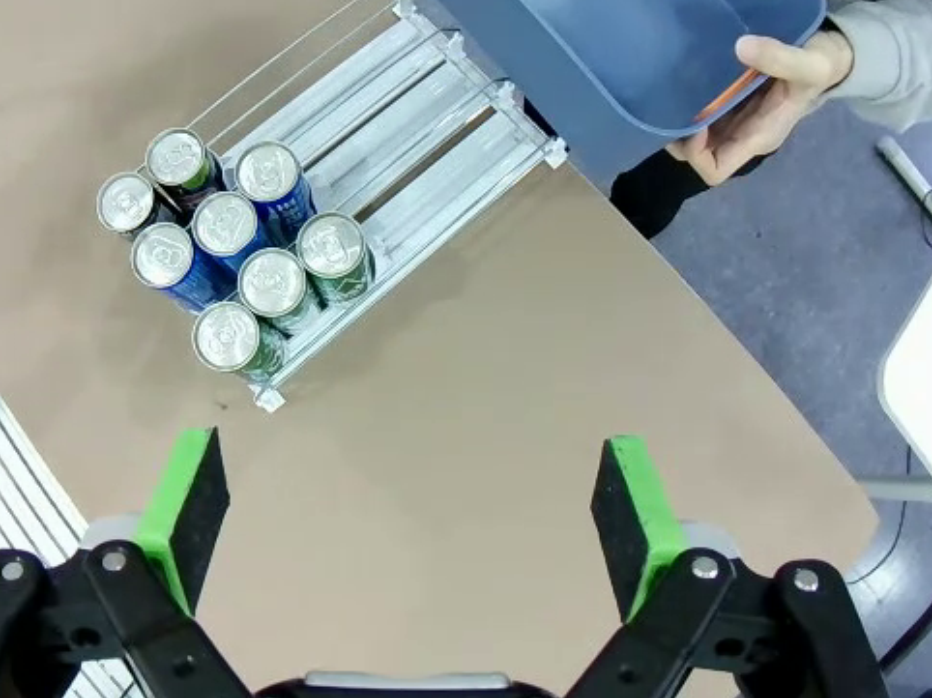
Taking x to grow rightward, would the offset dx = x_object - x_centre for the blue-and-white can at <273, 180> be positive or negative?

negative

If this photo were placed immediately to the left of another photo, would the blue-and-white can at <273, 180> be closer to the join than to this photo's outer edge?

no

